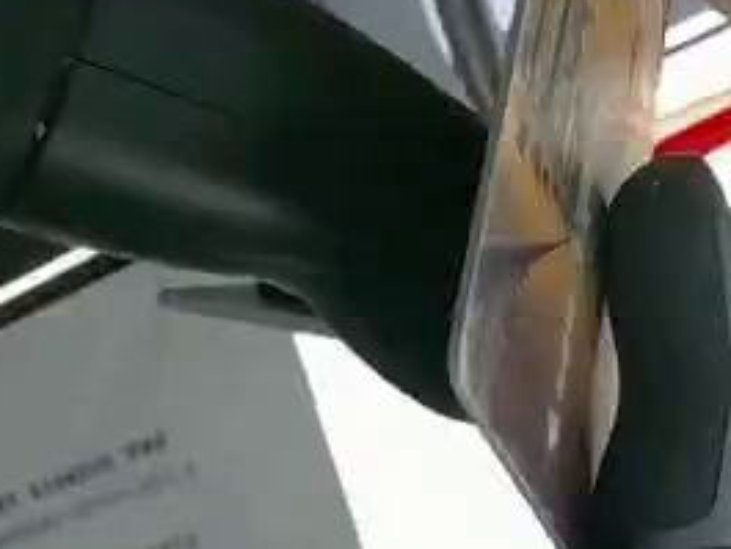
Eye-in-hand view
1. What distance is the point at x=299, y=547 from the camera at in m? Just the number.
3.26
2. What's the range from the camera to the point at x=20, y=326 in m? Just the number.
3.85
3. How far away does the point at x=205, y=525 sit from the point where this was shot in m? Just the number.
3.44
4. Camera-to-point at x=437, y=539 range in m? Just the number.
3.41
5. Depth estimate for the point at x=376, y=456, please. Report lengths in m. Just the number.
3.33
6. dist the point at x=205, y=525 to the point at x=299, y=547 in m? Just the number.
0.32
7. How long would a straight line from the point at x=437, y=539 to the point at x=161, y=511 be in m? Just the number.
0.78
